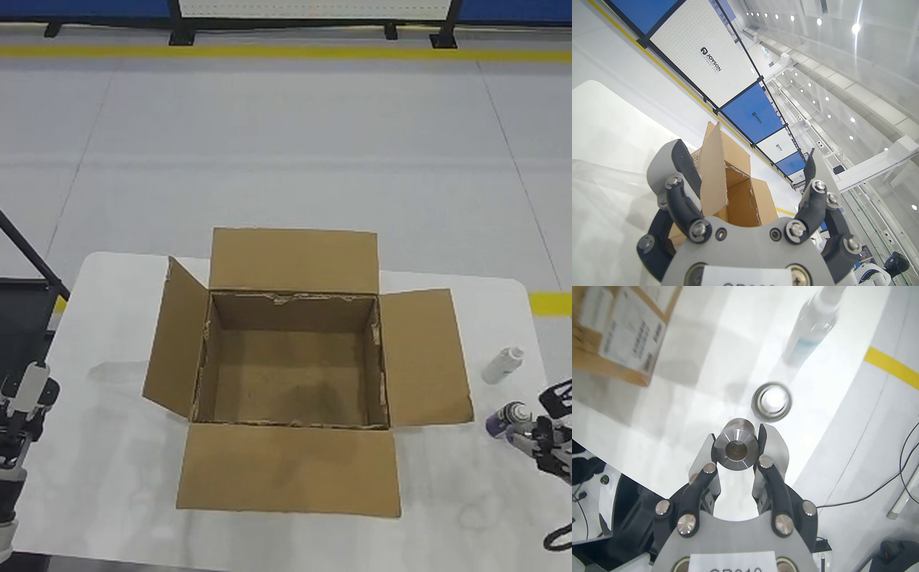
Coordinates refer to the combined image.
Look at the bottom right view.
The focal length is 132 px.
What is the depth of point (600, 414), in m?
0.277
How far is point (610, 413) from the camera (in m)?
0.272
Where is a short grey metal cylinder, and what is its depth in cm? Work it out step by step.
Pixel: (736, 448)
Endpoints: (715, 449), (757, 440)
Span in pixels = sqrt((757 - 715)^2 + (449 - 440)^2) = 43 px
Physical span ≈ 3.2 cm
Depth = focal length * physical span / span in pixels = 132 * 3.2 / 43 = 9.8 cm
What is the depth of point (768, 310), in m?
0.210
